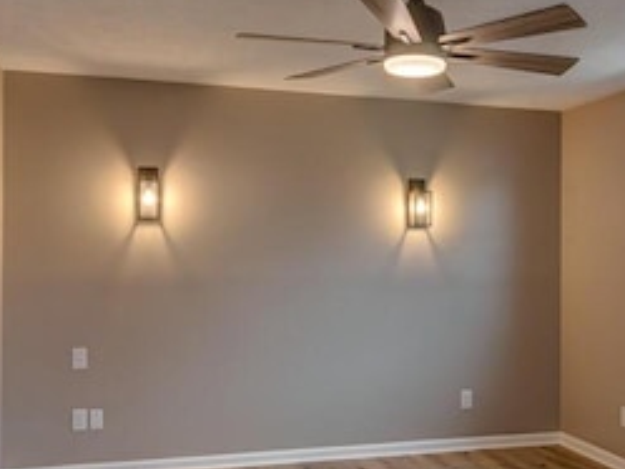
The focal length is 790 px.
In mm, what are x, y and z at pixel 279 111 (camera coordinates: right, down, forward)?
(-203, -824, 5284)

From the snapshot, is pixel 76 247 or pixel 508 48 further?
pixel 76 247

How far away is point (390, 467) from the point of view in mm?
5152

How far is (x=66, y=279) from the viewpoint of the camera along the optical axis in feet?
16.4

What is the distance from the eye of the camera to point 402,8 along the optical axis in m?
2.53

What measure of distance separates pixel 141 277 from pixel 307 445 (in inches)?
61.5

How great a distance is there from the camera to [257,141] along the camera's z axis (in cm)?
525

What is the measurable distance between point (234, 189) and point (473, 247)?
5.78 feet

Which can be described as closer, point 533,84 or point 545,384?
point 533,84

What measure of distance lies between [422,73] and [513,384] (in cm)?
338

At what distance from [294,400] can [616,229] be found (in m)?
2.43

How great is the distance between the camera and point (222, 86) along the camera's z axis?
5166 mm

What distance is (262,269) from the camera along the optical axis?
5273mm

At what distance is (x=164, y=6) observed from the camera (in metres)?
3.51

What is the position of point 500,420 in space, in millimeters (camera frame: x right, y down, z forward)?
(1382, 1350, 5652)

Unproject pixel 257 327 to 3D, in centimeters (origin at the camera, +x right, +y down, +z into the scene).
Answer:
(-35, 61, 526)

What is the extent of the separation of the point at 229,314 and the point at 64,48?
1.93 metres

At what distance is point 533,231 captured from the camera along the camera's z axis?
5.72 meters

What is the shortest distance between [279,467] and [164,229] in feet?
5.61

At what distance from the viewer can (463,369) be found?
560cm
